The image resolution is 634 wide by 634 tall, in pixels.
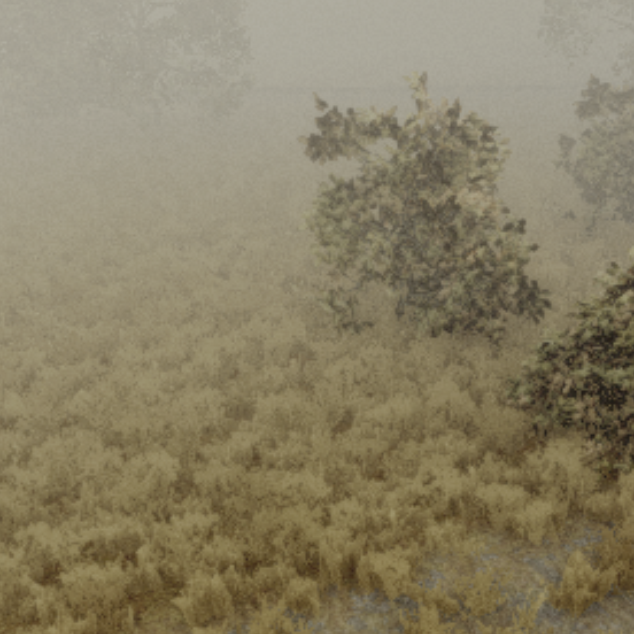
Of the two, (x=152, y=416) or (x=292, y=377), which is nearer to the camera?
(x=152, y=416)

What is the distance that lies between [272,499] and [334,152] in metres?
5.84

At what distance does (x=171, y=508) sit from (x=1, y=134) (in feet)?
94.3

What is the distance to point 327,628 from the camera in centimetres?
609

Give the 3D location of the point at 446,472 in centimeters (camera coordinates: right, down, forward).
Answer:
(143, 173, 786)

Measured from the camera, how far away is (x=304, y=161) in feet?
83.4

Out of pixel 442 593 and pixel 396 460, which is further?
pixel 396 460

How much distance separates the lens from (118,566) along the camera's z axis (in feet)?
21.2

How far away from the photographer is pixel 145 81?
96.3 feet

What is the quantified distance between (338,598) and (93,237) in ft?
43.1

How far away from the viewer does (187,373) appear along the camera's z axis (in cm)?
1062

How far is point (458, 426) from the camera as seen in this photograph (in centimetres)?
980

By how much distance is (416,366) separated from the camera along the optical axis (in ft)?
36.0

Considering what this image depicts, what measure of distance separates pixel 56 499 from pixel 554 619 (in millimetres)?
5650

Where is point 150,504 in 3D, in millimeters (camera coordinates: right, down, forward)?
(-1767, 2017, 7642)

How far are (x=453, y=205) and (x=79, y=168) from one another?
18.3 metres

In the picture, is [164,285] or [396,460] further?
[164,285]

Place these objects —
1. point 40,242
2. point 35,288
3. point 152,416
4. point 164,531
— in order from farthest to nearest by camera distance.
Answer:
point 40,242 > point 35,288 > point 152,416 > point 164,531

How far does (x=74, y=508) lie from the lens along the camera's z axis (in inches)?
308

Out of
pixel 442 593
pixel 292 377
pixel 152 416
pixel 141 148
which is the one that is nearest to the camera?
pixel 442 593

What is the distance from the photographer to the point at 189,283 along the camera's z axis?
13885 millimetres
